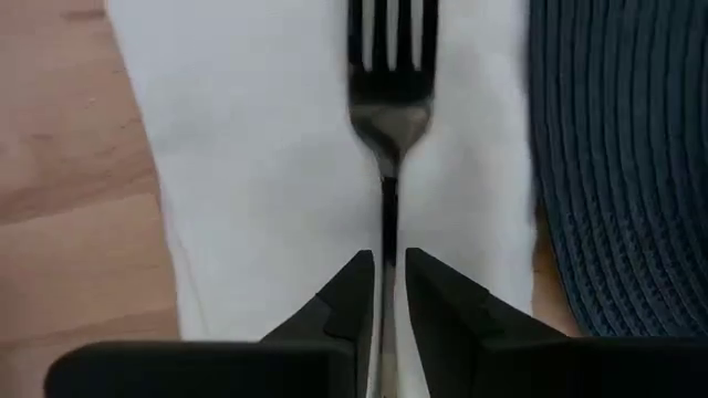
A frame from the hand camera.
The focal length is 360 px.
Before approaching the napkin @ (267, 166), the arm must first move 4.1 cm to the left and 2.5 cm up.
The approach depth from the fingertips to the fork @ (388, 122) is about 2.2 cm.
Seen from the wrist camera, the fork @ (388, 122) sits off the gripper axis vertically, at 4.0 cm up.
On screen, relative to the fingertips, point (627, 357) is lower.
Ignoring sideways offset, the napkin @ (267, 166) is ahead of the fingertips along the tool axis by 2.2 cm.
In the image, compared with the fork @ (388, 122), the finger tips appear lower.
